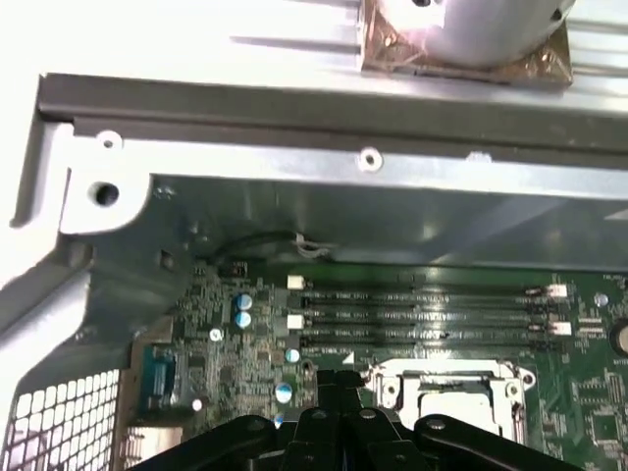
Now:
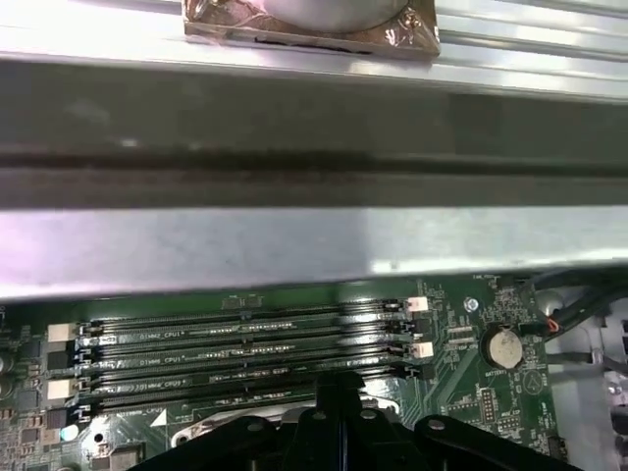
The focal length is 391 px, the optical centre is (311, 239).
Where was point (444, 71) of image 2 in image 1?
[575, 98]
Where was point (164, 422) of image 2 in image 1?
[352, 361]
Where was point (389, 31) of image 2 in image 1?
[527, 66]
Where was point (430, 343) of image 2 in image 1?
[568, 323]
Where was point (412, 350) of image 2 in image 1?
[551, 329]
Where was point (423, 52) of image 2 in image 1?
[556, 83]
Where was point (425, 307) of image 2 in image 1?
[564, 294]
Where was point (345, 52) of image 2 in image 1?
[487, 83]
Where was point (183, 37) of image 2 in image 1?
[360, 72]
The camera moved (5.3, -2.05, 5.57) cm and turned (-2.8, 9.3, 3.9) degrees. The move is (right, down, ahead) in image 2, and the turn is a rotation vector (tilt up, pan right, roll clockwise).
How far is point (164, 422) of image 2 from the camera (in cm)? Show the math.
In image 1: (352, 361)
Lens distortion: small
Corrected for the turn = (352, 361) rotated by (2.8, -9.3, -3.9) degrees = (296, 339)
Disparity in x = 296 - 164 = 132 px
Pixels from centre = 296 - 311 = -15 px
Depth = (focal length · move right - pixels from centre · move ahead) / disparity = (391 · 5.3 - (-15) · 5.57) / 132 = (2072.3 - (-83.55)) / 132 = 2155.85 / 132 = 16.3 cm
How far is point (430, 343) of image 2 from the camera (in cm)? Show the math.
In image 1: (568, 323)
Lens distortion: small
Corrected for the turn = (568, 323) rotated by (2.8, -9.3, -3.9) degrees = (488, 283)
Disparity in y = 283 - 343 = -60 px
Pixels from centre = 283 - 239 = 44 px
Depth = (focal length · move down - pixels from centre · move ahead) / disparity = (391 · (-2.05) - 44 · 5.57) / (-60) = (-801.55 - 245.08) / (-60) = -1046.63 / (-60) = 17.4 cm
